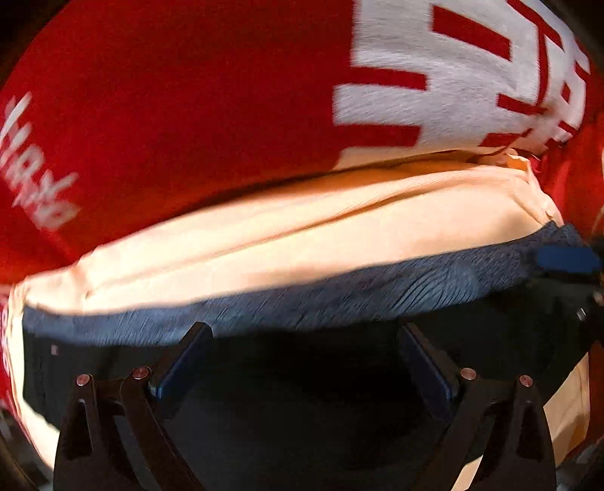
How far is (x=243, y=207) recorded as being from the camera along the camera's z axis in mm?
147

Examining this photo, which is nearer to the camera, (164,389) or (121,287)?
(164,389)

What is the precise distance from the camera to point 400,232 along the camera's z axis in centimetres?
15.0

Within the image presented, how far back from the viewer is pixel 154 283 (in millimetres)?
162

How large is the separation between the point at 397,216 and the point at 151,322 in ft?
0.682

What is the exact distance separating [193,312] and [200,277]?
2.7 centimetres

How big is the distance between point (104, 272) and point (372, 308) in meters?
0.243

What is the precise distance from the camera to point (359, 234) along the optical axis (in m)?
0.151

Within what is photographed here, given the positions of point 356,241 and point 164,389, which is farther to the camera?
point 356,241

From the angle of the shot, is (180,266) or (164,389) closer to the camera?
(164,389)

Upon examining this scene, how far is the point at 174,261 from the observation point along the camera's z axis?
0.524ft

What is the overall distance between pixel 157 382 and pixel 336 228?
5.20 inches

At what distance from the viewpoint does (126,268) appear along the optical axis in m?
0.165

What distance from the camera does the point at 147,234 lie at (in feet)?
0.518

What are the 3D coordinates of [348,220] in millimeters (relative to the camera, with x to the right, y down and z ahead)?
(29, -24, 152)

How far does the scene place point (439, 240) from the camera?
0.487ft

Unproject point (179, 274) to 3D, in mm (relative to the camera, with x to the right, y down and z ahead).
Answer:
(-95, 13, 160)
